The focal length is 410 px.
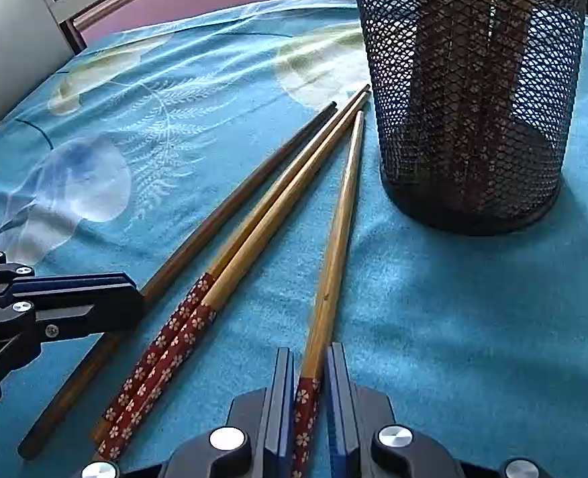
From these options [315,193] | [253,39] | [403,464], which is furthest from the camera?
[253,39]

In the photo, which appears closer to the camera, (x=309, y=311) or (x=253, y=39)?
(x=309, y=311)

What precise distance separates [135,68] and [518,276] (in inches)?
14.75

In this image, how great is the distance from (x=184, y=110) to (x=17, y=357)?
20.8 centimetres

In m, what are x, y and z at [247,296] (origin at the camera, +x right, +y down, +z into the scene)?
(-0.018, 0.022, 0.157)

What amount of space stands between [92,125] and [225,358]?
25.8cm

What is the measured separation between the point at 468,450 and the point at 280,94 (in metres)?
0.22

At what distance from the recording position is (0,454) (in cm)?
13.3

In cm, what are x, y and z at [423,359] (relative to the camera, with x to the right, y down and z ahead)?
(4.1, 3.8, 12.2)

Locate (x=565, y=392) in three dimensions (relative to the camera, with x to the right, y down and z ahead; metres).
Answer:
(0.083, 0.046, 0.099)

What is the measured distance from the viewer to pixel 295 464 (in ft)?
0.36

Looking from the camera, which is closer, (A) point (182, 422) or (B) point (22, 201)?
(A) point (182, 422)

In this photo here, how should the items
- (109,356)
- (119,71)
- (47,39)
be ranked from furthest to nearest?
(47,39) > (119,71) > (109,356)

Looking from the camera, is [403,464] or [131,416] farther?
[131,416]

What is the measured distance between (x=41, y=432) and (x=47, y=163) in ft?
0.76

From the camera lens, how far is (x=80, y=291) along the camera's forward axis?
0.459ft

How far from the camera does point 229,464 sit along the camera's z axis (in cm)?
7.2

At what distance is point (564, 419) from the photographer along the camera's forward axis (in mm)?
94

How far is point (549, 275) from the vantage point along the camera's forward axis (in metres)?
0.13

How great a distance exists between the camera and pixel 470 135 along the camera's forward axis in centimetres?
12.0

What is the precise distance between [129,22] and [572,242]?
78.0 cm

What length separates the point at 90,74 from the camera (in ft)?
1.33

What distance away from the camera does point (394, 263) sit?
14.9cm
